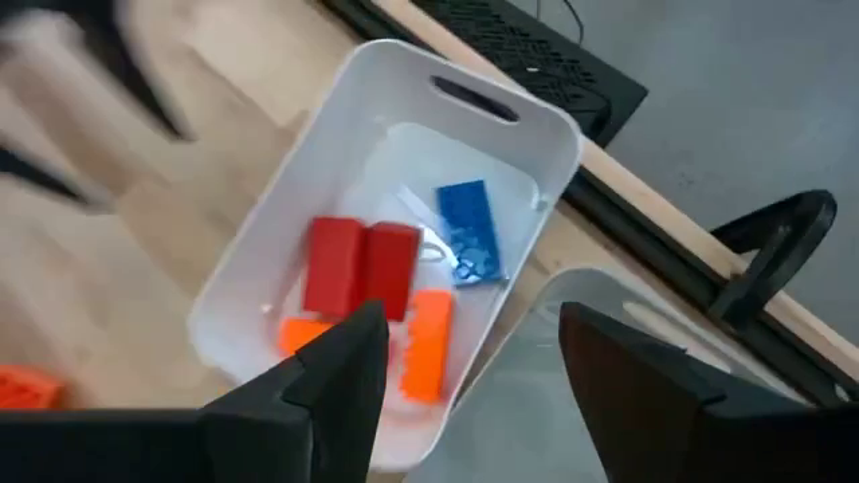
(1) Estimate how far the red block near (392, 236) sits to the left or right of the gripper tips. Reply in plain English.
Solution: The lateral move that lines the hand up with the red block near (392, 236) is 1.5 in to the left.
(2) The orange block near (424, 360) is on the left or the right of the end effector? Reply in plain English.
Solution: In this image, the orange block near (424, 360) sits on the gripper's left.
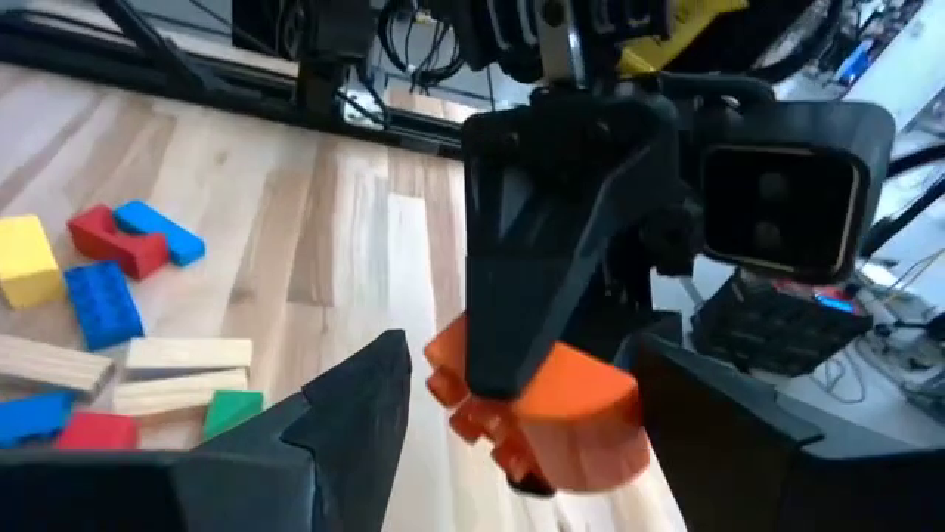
(3) Estimate how far the small green block near (234, 405) sits to the left or right of the gripper tips. Reply in plain English.
Solution: The lateral move that lines the hand up with the small green block near (234, 405) is 6.5 in to the left.
(4) The red block near (139, 251) is on the left or the right of the end effector? Reply in plain English.
Solution: In this image, the red block near (139, 251) sits on the gripper's left.
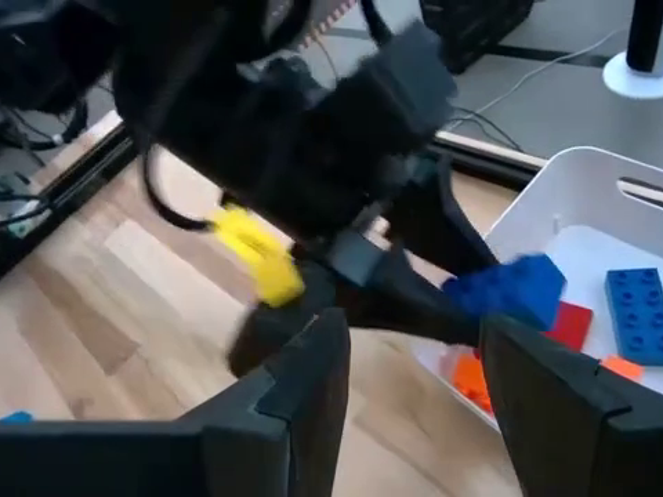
(5) Estimate how far the white tray near (576, 220) sits to the left or right of the gripper tips. Reply in plain English.
Solution: The lateral move that lines the hand up with the white tray near (576, 220) is 5.9 in to the right.
(6) The orange block near (468, 380) is on the left or the right of the end effector? Reply in plain English.
Solution: In this image, the orange block near (468, 380) sits on the gripper's right.
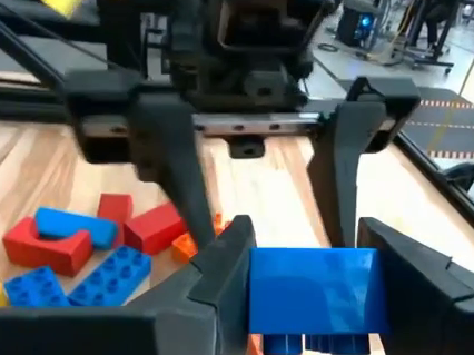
(7) Estimate how far the blue brick near (60, 224) sits to the left or right of the gripper tips. Reply in plain English.
Solution: The lateral move that lines the hand up with the blue brick near (60, 224) is 8.1 in to the left.
(8) The red block near (65, 253) is on the left or the right of the end effector? Reply in plain English.
Solution: In this image, the red block near (65, 253) sits on the gripper's left.
